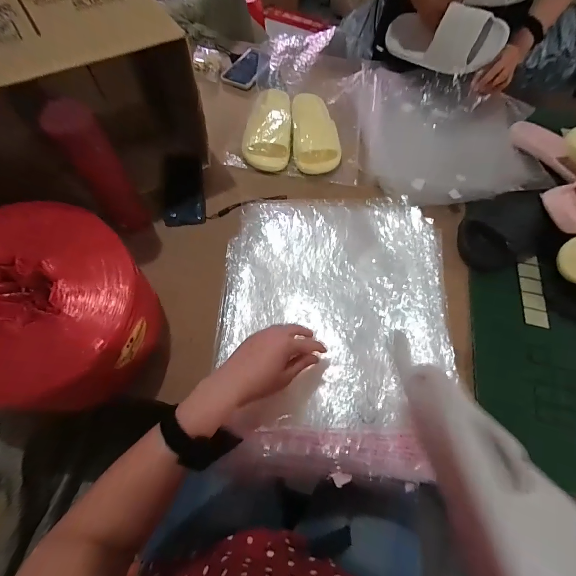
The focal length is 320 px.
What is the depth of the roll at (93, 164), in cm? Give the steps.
Edges: (50, 100), (148, 225)
Real size across the view: about 25.6 cm
Size in pixels = sqrt((148 - 50)^2 + (225 - 100)^2) = 159 px
Distance from the camera = focal length * real size / size in pixels = 320 * 25.6 / 159 = 51.5 cm
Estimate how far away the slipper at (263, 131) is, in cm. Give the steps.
Edges: (269, 88), (264, 172)
Real size across the view: about 18.4 cm
Size in pixels = sqrt((269 - 264)^2 + (172 - 88)^2) = 84 px
Distance from the camera = focal length * real size / size in pixels = 320 * 18.4 / 84 = 70.1 cm
